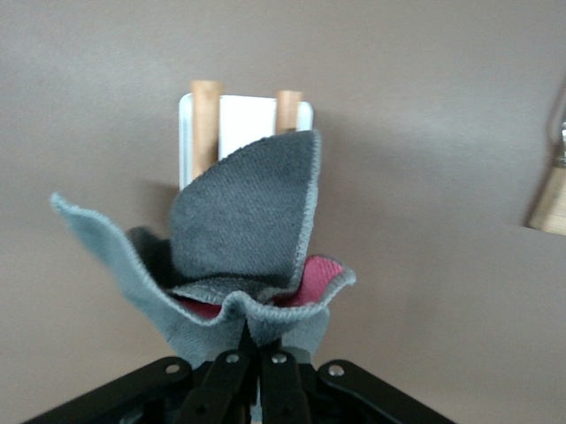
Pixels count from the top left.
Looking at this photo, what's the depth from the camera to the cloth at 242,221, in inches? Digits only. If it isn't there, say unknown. 6.1
